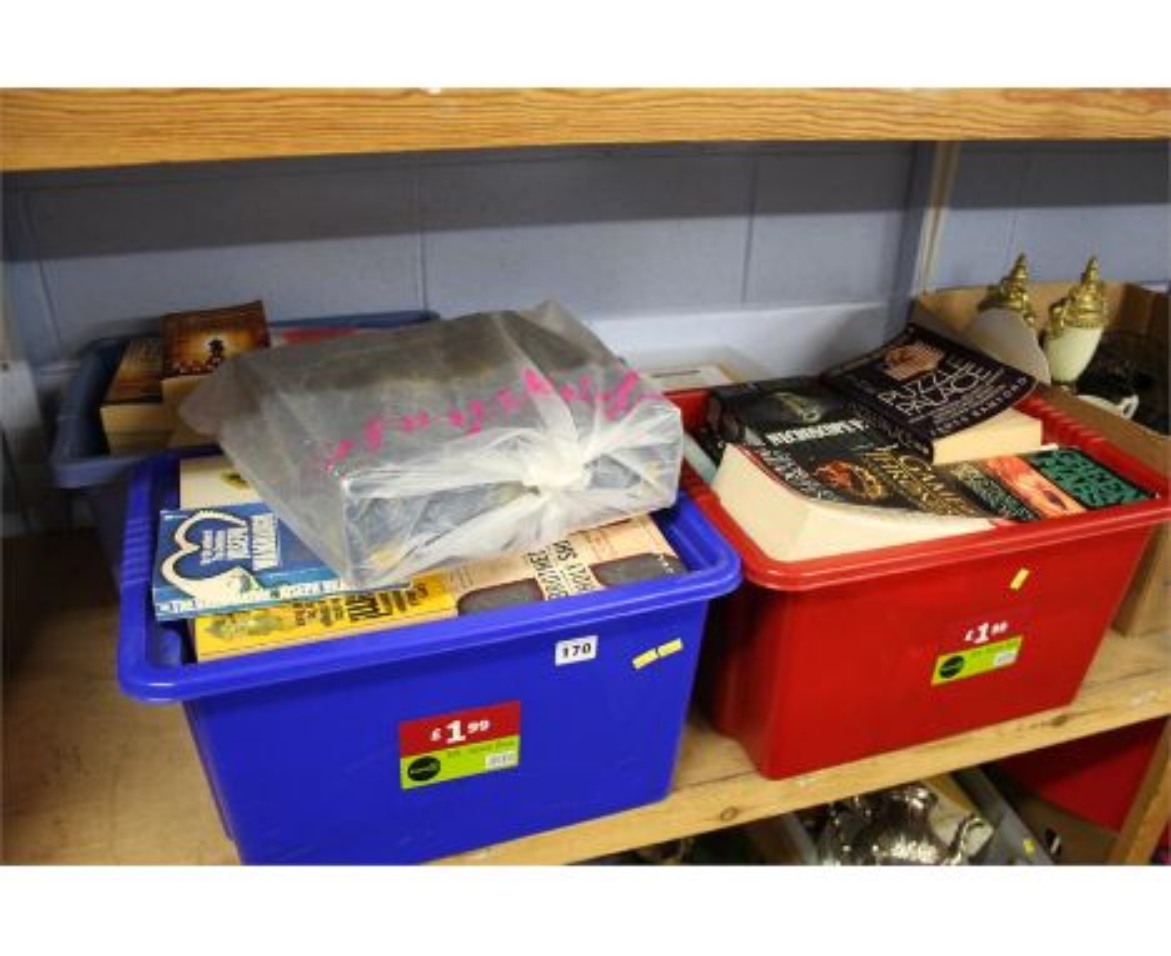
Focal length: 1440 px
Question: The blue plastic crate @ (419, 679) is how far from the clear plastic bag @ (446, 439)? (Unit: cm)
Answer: 16.1 centimeters

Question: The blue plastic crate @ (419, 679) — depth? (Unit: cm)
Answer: 94.5 centimeters

